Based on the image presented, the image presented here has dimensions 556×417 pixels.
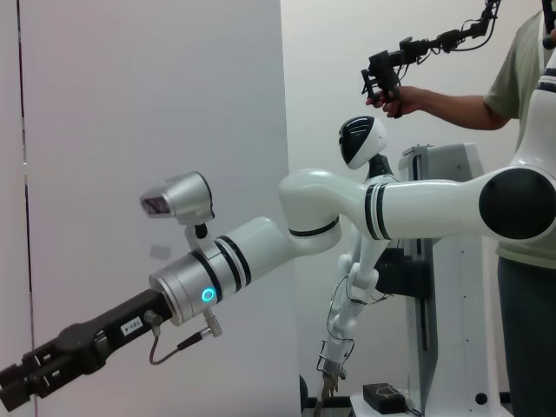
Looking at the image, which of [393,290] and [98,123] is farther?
[393,290]

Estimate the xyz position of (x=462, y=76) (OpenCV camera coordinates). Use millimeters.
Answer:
(901, -638, 2521)

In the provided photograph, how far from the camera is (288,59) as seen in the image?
2.471m

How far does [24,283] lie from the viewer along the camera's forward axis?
0.804 metres

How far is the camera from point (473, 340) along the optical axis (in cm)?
196.4

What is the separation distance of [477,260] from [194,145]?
147.6 centimetres

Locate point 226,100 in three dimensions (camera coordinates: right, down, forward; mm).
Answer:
(-69, -168, 805)

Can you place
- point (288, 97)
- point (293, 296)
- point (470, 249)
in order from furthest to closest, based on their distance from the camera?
point (288, 97)
point (470, 249)
point (293, 296)

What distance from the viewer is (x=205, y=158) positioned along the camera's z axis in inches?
31.78

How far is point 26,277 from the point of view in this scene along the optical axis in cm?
80.9

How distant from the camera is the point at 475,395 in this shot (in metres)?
1.974

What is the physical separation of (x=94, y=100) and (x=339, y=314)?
1335mm

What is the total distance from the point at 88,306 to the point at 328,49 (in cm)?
195.8

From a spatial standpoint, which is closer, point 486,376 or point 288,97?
point 486,376

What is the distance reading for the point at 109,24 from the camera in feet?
2.640

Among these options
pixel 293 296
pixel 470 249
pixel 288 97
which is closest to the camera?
pixel 293 296

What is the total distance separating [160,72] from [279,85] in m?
0.181

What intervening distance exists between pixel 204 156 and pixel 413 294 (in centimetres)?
139.9

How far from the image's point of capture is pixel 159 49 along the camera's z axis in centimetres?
80.5

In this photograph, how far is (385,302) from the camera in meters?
2.625

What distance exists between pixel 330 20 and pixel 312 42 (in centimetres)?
12.7

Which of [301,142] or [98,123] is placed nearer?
[98,123]

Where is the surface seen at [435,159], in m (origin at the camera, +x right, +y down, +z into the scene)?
(0.612, -0.192, 1.985)
